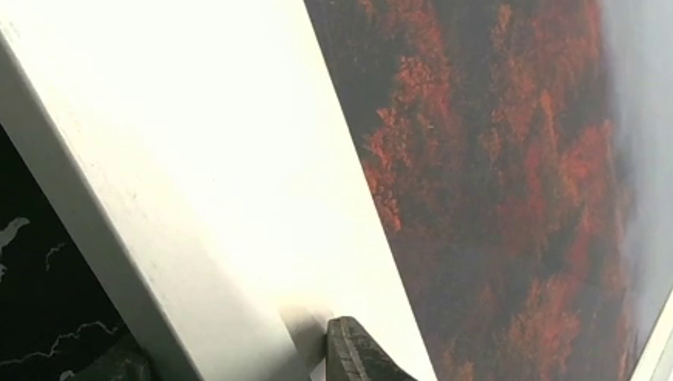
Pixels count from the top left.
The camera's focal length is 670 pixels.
### Report the depth difference of point (485, 210) with respect to point (352, 76). [inches] Format: JSON
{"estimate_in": 1.9}

### Point (428, 216) is how far from the camera? [inches] Format: JSON
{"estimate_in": 7.6}

### Which object lies further away from the lens, point (346, 164) or point (460, 164)? Format: JSON
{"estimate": "point (460, 164)"}

### What's the depth of point (558, 304) in this frame? [inches] Format: JSON
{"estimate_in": 10.1}

### What's the z-distance of point (368, 326) from the camera? [inches] Format: JSON
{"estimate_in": 6.8}

### How far is point (428, 216) from point (485, 210)? [inches] Format: JSON
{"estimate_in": 1.2}

### What's the 3D distance point (352, 76) to point (558, 304)? [inches] Format: JSON
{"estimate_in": 5.4}

### how far between point (346, 164) and point (460, 164)
[inches] Format: JSON
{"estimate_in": 2.1}

